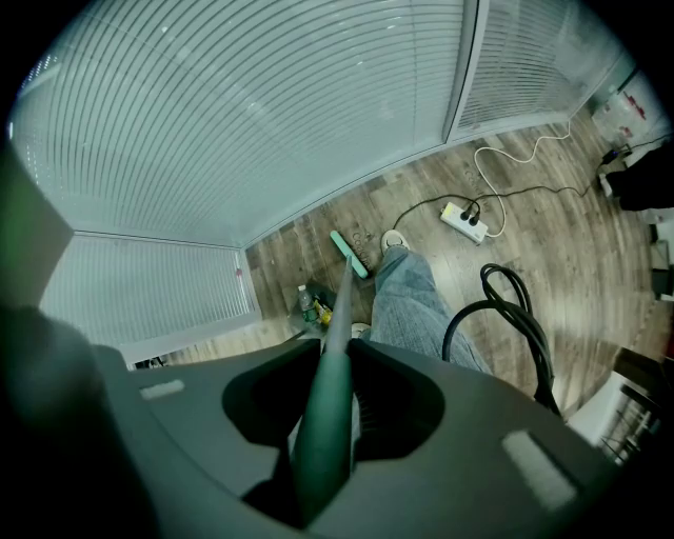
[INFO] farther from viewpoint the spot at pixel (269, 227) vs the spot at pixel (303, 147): spot at pixel (269, 227)
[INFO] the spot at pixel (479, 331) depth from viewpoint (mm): 545
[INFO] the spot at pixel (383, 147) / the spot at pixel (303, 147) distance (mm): 348
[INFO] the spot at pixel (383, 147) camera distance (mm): 578
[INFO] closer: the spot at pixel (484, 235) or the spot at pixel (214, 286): spot at pixel (484, 235)
